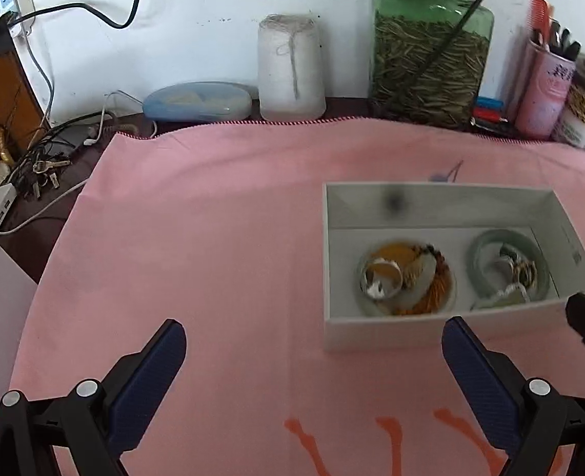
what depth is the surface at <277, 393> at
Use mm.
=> 167mm.
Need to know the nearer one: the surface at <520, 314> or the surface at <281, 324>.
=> The surface at <520, 314>.
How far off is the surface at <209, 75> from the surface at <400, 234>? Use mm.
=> 308mm.
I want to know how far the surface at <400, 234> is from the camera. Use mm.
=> 224mm.
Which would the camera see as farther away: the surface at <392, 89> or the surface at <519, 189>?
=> The surface at <392, 89>.
